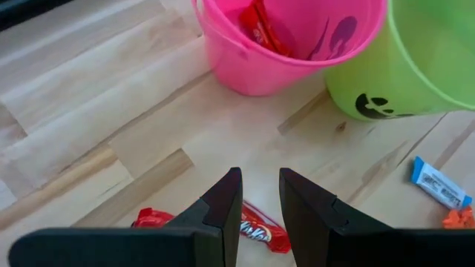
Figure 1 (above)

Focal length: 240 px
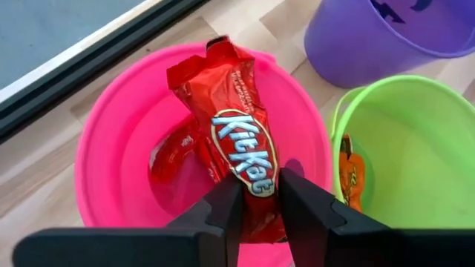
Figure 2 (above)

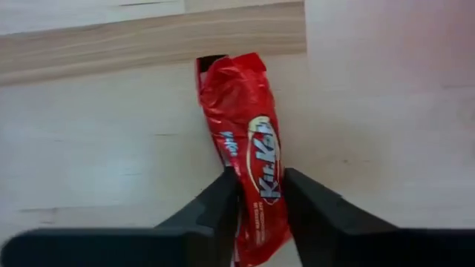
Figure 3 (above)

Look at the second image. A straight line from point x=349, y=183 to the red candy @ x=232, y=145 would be 189 millimeters long.
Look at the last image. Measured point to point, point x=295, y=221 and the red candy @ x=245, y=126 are 40 millimeters apart.
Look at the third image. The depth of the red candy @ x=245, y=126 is 93 millimeters.
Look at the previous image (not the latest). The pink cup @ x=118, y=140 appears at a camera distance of 159 millimeters.
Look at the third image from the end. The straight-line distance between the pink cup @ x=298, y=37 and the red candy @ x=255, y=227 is 210 millimeters.
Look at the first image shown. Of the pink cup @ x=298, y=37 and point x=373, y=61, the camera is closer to point x=373, y=61.
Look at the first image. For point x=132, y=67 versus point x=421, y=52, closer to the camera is point x=132, y=67.
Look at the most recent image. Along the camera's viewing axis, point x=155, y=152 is 118 millimeters out.
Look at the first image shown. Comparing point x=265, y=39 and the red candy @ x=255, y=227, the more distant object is point x=265, y=39.
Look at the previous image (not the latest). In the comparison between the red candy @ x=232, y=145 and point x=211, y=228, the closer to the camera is point x=211, y=228.
